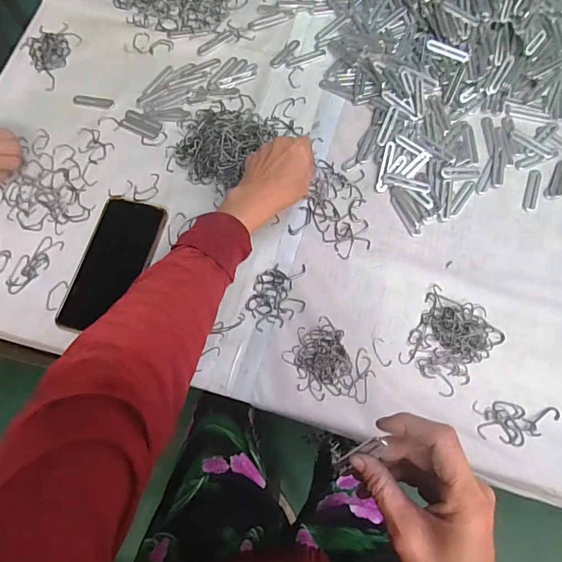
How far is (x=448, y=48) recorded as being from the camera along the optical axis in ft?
1.79

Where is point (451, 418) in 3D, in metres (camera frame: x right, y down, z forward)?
(0.181, 0.145, 0.432)

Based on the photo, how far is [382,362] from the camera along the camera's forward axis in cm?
44.8

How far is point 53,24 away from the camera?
0.61m

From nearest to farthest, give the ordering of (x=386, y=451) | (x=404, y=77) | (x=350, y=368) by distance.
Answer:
(x=386, y=451) → (x=350, y=368) → (x=404, y=77)

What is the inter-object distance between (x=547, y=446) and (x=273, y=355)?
29.7 cm

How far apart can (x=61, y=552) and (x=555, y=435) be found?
452mm

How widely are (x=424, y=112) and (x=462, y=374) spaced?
1.111 ft

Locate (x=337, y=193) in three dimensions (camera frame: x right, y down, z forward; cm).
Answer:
(7.0, -10.9, 50.9)

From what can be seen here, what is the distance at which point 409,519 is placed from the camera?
24.7 cm

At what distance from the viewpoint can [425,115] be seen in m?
0.54

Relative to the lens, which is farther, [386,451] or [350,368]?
[350,368]

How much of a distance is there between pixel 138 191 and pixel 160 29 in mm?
268

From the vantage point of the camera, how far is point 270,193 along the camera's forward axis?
0.40 m

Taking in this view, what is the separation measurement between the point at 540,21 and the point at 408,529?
2.153ft

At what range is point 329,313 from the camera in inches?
18.30

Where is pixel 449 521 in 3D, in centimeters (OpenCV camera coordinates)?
(9.6, 13.7, 23.1)

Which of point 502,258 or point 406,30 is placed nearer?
point 502,258

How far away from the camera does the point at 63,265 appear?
0.49 meters

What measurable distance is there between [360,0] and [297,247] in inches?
15.64

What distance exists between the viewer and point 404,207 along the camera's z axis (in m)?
0.50

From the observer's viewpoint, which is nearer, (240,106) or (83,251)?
(83,251)

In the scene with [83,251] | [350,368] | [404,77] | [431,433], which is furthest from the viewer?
[404,77]
